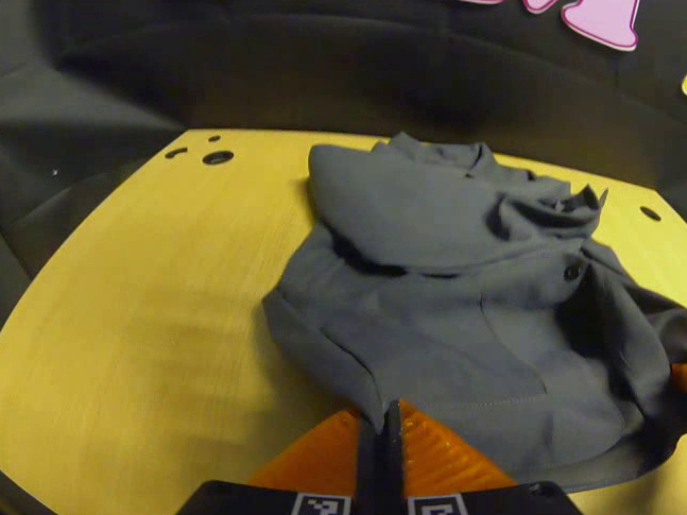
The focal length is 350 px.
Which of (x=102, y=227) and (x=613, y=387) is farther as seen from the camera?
(x=102, y=227)

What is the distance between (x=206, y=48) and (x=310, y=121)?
0.238 meters

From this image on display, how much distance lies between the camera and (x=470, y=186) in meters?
0.399

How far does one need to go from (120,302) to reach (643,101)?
0.823 meters

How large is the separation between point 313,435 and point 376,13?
520 mm

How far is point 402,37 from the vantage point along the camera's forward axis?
1.262ft

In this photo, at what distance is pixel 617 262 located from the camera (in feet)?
1.076

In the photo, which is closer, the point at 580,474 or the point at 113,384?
the point at 580,474

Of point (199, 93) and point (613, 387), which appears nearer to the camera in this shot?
point (613, 387)

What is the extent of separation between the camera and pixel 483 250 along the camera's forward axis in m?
0.319

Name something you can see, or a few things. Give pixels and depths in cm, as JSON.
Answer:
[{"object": "grey garment", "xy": [468, 313], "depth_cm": 27.6}, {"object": "yellow wooden table", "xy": [129, 345], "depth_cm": 25.9}]

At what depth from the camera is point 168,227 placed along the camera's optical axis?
39.5 centimetres

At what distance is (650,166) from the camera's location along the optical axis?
18.61 inches

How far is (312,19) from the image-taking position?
37.0 cm

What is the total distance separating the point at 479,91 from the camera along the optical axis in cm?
44.7

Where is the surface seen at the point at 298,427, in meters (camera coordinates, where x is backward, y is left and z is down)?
(-0.213, 0.035, 0.136)

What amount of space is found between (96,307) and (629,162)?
91.1 centimetres

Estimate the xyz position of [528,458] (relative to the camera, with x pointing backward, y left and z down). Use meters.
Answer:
(-0.158, -0.113, 0.148)
